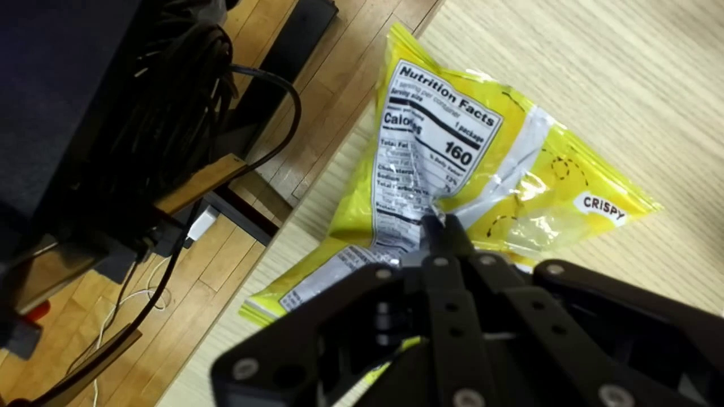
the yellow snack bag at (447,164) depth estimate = 7 inches
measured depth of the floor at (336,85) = 37 inches
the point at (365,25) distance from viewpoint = 36 inches
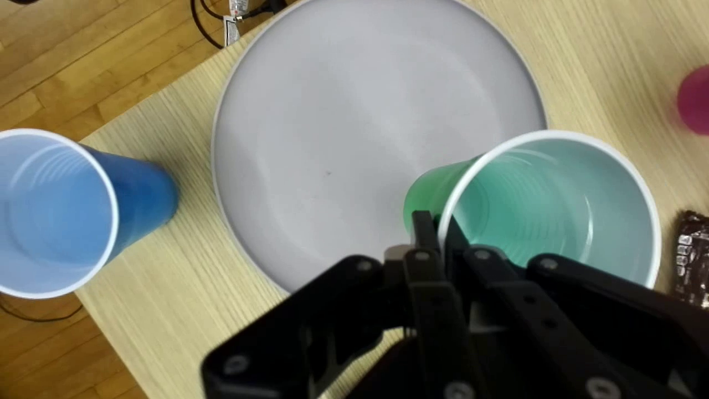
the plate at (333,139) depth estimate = 13 inches
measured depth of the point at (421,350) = 3 inches
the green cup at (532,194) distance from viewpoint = 9 inches
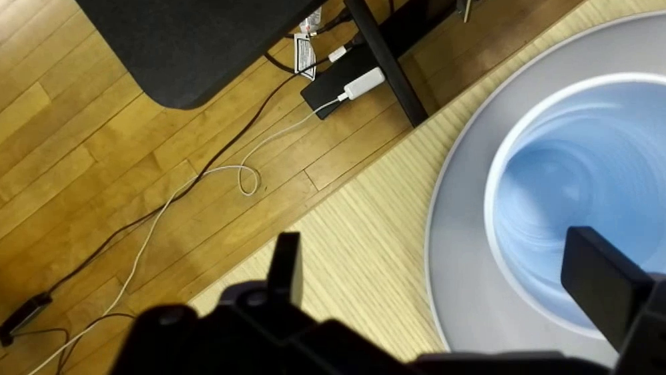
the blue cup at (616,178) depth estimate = 10 inches
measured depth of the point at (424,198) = 12 inches
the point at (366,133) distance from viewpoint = 39 inches
